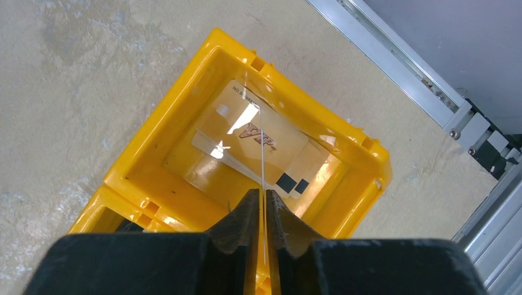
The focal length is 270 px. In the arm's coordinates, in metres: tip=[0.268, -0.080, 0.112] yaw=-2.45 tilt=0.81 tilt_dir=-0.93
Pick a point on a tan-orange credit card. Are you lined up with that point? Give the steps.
Tan-orange credit card: at (258, 137)
Spot straight below the gripper: (258, 180)
Error right in the image ≈ 0.000 m
Error up in the image ≈ 0.038 m
Image right, in the arm's axes = (cos(yaw), sin(yaw)) = (cos(-2.45), sin(-2.45)) = (-0.770, -0.638)
Image up, in the arm's axes = (-sin(yaw), cos(yaw)) = (0.638, -0.770)
Move = error right × image right + error up × image up = 0.000 × (-0.770, -0.638) + 0.038 × (0.638, -0.770) = (0.024, -0.029) m
Goal = tip + move = (0.268, -0.080) + (0.024, -0.029) = (0.292, -0.109) m
Length of the move = √(0.024² + (-0.029)²) = 0.038 m
Lined up (within 0.02 m)? 0.038 ≥ 0.02, so no
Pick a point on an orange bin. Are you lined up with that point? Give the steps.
Orange bin: at (148, 147)
Spot straight below the gripper: (258, 180)
Error right in the image ≈ -0.070 m
Error up in the image ≈ 0.028 m
Image right, in the arm's axes = (cos(yaw), sin(yaw)) = (cos(-2.45), sin(-2.45)) = (-0.770, -0.638)
Image up, in the arm's axes = (-sin(yaw), cos(yaw)) = (0.638, -0.770)
Move = error right × image right + error up × image up = -0.070 × (-0.770, -0.638) + 0.028 × (0.638, -0.770) = (0.072, 0.023) m
Goal = tip + move = (0.268, -0.080) + (0.072, 0.023) = (0.340, -0.057) m
Length of the move = √(0.072² + 0.023²) = 0.076 m
Lined up (within 0.02 m)? 0.076 ≥ 0.02, so no
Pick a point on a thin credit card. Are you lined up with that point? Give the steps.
Thin credit card: at (262, 153)
Spot straight below the gripper: (258, 180)
Error right in the image ≈ 0.004 m
Error up in the image ≈ 0.024 m
Image right, in the arm's axes = (cos(yaw), sin(yaw)) = (cos(-2.45), sin(-2.45)) = (-0.770, -0.638)
Image up, in the arm's axes = (-sin(yaw), cos(yaw)) = (0.638, -0.770)
Move = error right × image right + error up × image up = 0.004 × (-0.770, -0.638) + 0.024 × (0.638, -0.770) = (0.012, -0.021) m
Goal = tip + move = (0.268, -0.080) + (0.012, -0.021) = (0.280, -0.101) m
Length of the move = √(0.012² + (-0.021)²) = 0.024 m
Lined up (within 0.02 m)? 0.024 ≥ 0.02, so no
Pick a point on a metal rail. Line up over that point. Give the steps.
Metal rail: at (400, 67)
Spot straight below the gripper: (258, 180)
Error right in the image ≈ 0.145 m
Error up in the image ≈ 0.111 m
Image right, in the arm's axes = (cos(yaw), sin(yaw)) = (cos(-2.45), sin(-2.45)) = (-0.770, -0.638)
Image up, in the arm's axes = (-sin(yaw), cos(yaw)) = (0.638, -0.770)
Move = error right × image right + error up × image up = 0.145 × (-0.770, -0.638) + 0.111 × (0.638, -0.770) = (-0.041, -0.178) m
Goal = tip + move = (0.268, -0.080) + (-0.041, -0.178) = (0.227, -0.258) m
Length of the move = √((-0.041)² + (-0.178)²) = 0.183 m
Already lined up (within 0.02 m)? 0.183 ≥ 0.02, so no
